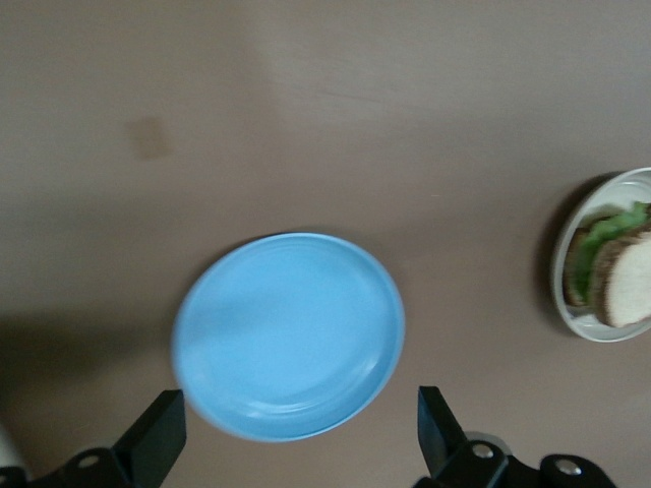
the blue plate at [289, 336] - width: 208 mm
